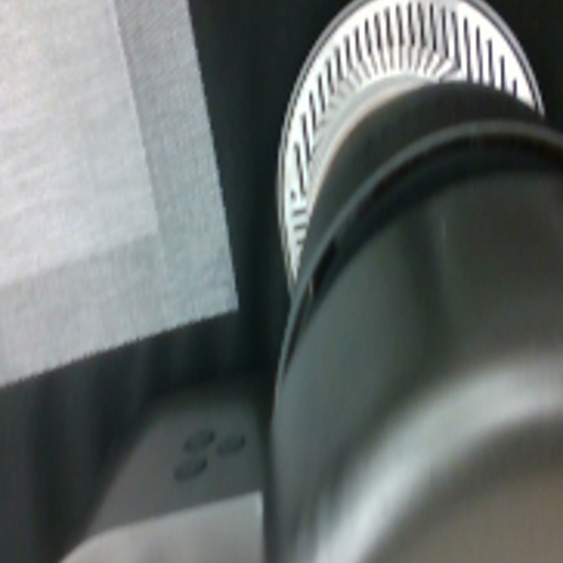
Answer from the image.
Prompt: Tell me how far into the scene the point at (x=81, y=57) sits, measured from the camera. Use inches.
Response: About 17.7 inches.

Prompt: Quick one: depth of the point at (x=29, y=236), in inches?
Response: It's about 18.6 inches away.

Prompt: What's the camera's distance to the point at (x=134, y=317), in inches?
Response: 18.7 inches or so.

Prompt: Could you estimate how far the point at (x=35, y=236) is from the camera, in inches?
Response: Roughly 18.6 inches.

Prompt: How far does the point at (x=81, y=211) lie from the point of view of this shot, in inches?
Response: Roughly 18.4 inches from the viewpoint.

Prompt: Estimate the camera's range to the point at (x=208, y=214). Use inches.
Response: About 18.0 inches.

